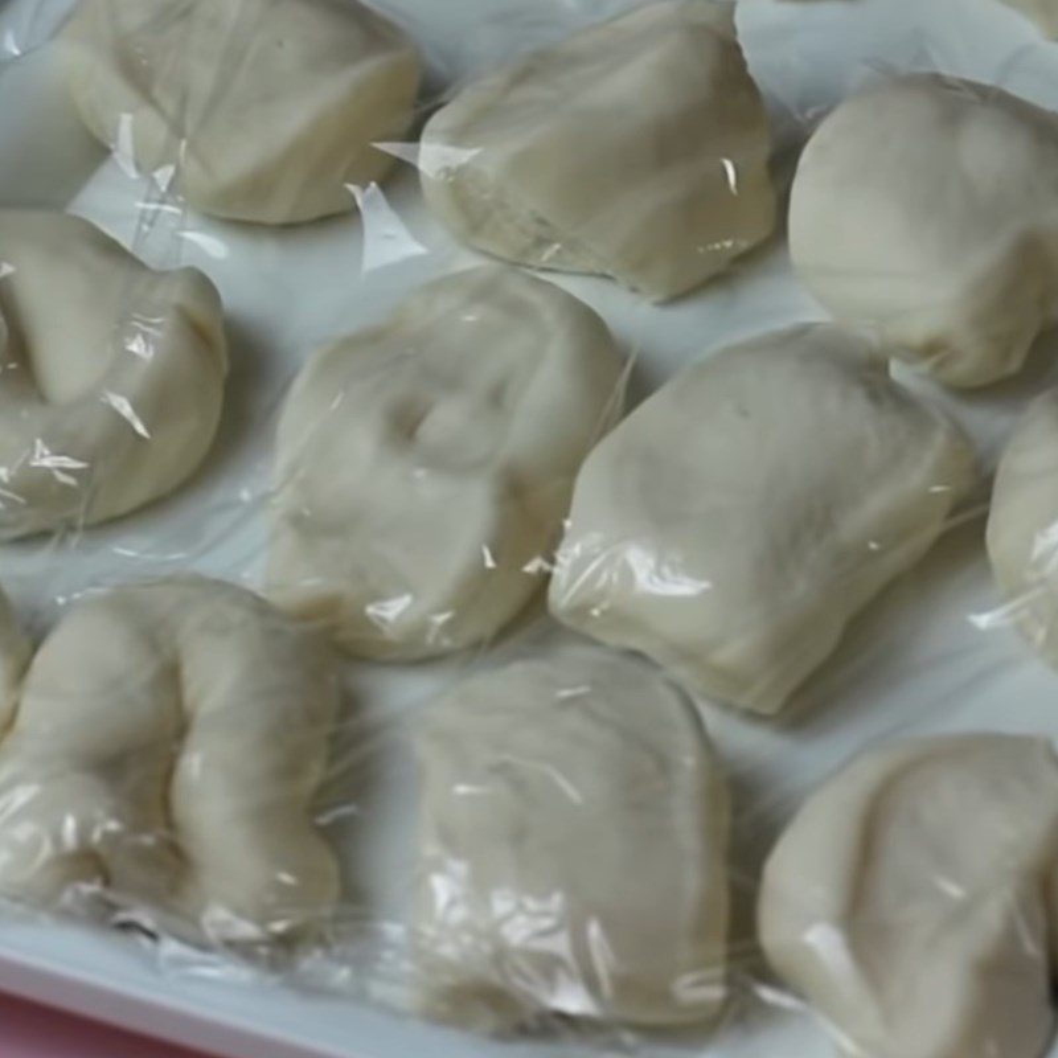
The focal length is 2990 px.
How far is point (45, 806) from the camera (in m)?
0.44
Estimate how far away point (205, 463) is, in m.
0.51
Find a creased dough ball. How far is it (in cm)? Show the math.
Location: (757, 513)
Edges: (586, 632), (919, 402)
Size in pixels = sqrt((919 - 586)^2 + (632 - 402)^2) = 405 px
True size ≈ 6.2 cm
Distance = focal length * true size / size in pixels = 2990 * 6.2 / 405 = 45.8 cm
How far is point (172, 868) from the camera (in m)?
0.44
